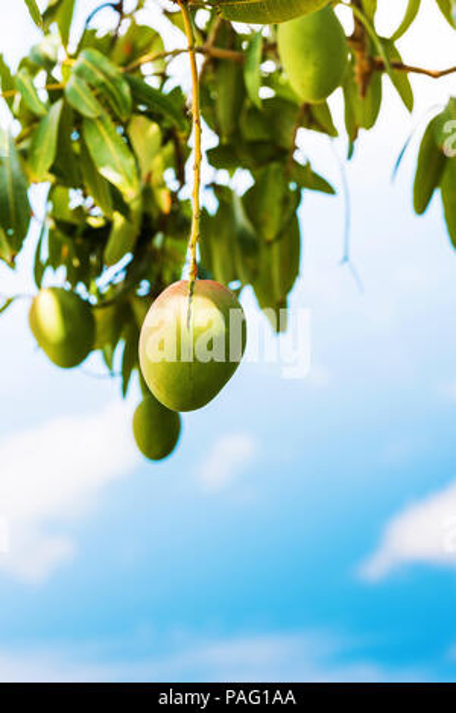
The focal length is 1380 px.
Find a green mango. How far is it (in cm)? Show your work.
Pixel: (192, 344)
Endpoints: (171, 408), (212, 280)
Size in pixels = √((212 − 171)² + (408 − 280)²) = 134 px
Actual size ≈ 10.7 cm
Depth = focal length × actual size / size in pixels = 1380 × 10.7 / 134 = 110.2 cm
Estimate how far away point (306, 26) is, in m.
1.55
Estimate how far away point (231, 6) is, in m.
1.05
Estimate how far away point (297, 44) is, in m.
1.56
